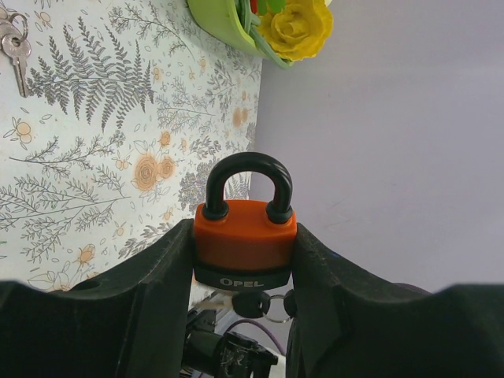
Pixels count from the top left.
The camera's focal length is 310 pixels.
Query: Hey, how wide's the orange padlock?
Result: 0.041 m.
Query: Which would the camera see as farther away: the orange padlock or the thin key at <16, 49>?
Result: The thin key.
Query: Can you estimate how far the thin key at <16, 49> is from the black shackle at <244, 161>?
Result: 0.225 m.
